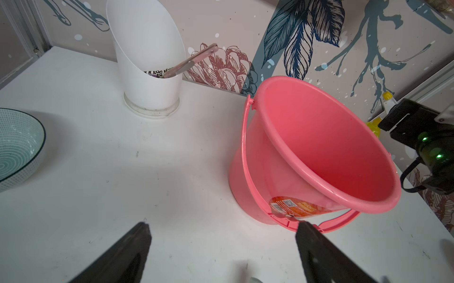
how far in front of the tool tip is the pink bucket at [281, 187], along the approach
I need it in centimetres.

Roughly 8.6 cm.

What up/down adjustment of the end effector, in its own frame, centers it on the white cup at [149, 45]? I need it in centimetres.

In gripper coordinates, the vertical correction needed to align with the white cup at [149, 45] is 9.9 cm up.

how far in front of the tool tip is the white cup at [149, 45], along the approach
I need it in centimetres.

Roughly 29.7 cm.

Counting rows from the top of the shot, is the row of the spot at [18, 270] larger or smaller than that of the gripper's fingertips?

The row number is larger for the spot at [18, 270].

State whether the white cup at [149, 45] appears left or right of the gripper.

The white cup at [149, 45]? left.

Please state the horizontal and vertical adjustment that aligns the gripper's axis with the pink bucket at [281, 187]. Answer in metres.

The in-plane displacement from the gripper axis to the pink bucket at [281, 187] amounts to 0.070 m to the right and 0.050 m down.

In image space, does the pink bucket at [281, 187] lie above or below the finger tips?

In the photo, the pink bucket at [281, 187] is above the finger tips.

